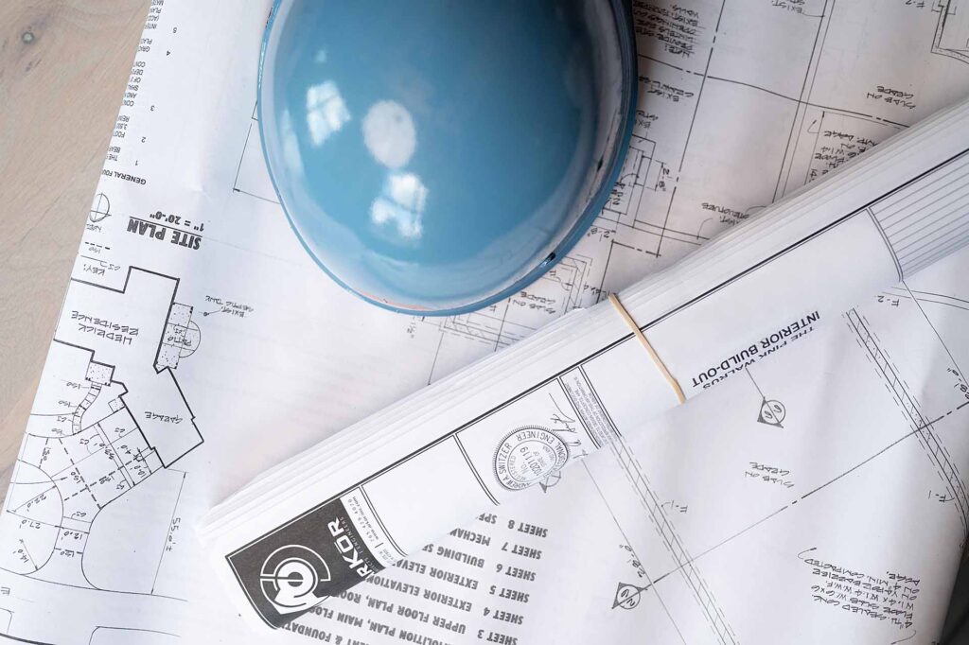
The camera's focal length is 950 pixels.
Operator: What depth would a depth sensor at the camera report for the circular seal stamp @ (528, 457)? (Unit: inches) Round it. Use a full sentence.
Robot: By my estimate, the circular seal stamp @ (528, 457) is 20 inches from the camera.
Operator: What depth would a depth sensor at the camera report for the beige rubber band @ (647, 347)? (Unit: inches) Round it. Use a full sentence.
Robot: By my estimate, the beige rubber band @ (647, 347) is 20 inches from the camera.
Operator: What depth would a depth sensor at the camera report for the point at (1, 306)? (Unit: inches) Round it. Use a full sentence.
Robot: By my estimate, the point at (1, 306) is 22 inches from the camera.
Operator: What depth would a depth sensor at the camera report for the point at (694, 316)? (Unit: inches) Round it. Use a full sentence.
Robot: By my estimate, the point at (694, 316) is 20 inches from the camera.
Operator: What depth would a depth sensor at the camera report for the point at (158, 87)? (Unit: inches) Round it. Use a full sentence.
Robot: By my estimate, the point at (158, 87) is 22 inches from the camera.
